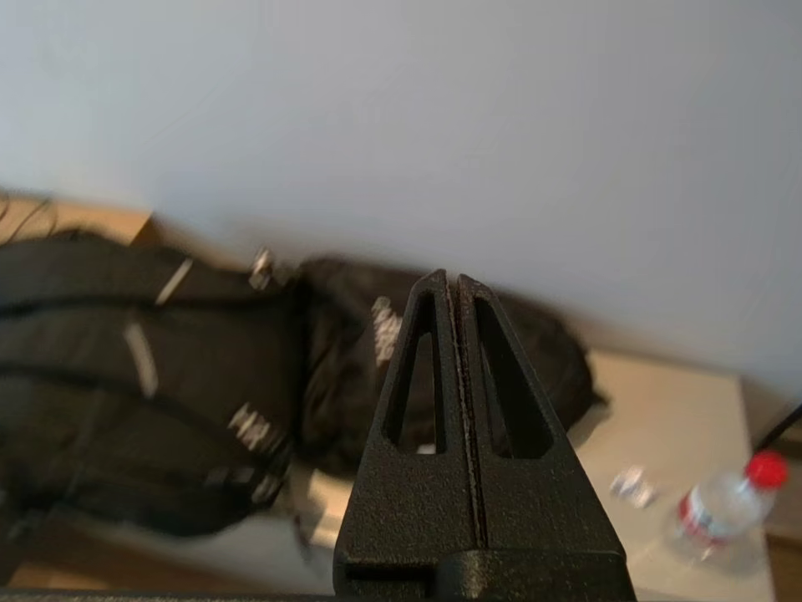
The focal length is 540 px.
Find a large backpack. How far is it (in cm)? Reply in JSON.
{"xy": [89, 379], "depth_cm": 52.9}
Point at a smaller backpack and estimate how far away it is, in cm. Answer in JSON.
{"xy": [352, 291], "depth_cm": 72.2}
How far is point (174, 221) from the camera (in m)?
0.813
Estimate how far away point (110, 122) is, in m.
0.684
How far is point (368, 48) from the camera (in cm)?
53.1
